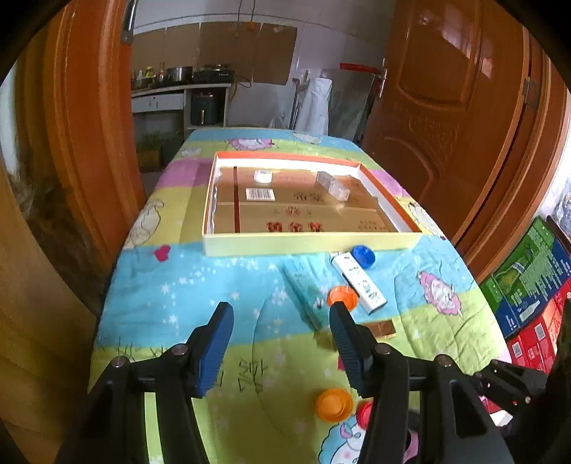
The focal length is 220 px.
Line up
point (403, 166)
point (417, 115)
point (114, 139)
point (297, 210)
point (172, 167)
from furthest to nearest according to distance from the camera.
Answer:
point (403, 166) → point (417, 115) → point (172, 167) → point (297, 210) → point (114, 139)

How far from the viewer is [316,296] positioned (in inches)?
8.15

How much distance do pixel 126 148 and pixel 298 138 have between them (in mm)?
500

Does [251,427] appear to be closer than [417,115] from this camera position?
Yes

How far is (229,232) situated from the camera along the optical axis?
26.1cm

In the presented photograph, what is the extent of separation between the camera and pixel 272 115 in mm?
1863

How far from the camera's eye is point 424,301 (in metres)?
0.231

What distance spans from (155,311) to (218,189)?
8.00 inches

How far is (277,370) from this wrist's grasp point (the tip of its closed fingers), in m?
0.071

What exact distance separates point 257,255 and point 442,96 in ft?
2.833

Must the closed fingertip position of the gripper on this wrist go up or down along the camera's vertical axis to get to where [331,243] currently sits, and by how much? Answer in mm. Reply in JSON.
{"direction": "up", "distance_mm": 41}

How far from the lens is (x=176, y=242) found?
23.7cm

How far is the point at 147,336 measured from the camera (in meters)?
0.155

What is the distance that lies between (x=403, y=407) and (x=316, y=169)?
0.431m

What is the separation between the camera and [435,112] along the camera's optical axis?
548mm

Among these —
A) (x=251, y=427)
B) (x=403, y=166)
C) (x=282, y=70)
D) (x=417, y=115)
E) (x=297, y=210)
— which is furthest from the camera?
(x=282, y=70)

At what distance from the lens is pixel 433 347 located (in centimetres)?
18.5

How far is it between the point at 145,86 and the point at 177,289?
6.024ft

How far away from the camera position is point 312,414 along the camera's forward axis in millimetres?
137

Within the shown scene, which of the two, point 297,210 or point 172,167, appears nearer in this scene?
point 297,210

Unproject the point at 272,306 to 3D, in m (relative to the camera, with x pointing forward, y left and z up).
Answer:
(0.204, 0.010, -0.054)

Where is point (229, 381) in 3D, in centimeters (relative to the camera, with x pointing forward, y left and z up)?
(14.7, 4.2, -10.4)

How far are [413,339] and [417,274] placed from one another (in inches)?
4.14

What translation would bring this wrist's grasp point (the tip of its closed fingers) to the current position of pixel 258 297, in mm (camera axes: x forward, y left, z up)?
(77, 24, -12)

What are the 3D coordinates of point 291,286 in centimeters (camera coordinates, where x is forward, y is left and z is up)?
(22.3, -0.8, -3.8)

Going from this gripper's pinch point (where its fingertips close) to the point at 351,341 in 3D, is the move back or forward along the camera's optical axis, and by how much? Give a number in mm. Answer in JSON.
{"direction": "back", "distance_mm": 47}

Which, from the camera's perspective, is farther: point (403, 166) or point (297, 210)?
point (403, 166)
